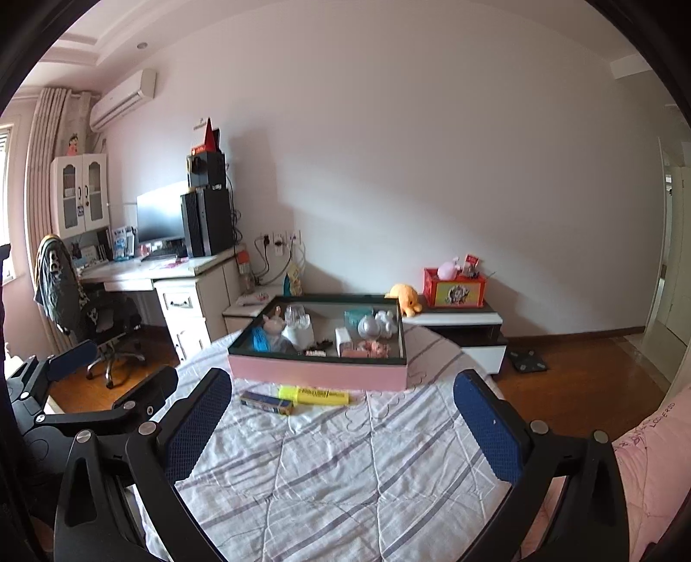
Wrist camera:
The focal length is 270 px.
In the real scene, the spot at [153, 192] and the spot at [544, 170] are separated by 2.5 metres, point to point.
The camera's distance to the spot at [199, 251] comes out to 1.3 metres.
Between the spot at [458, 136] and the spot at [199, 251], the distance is 1.6 metres.
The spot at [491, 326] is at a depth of 1.2 metres.
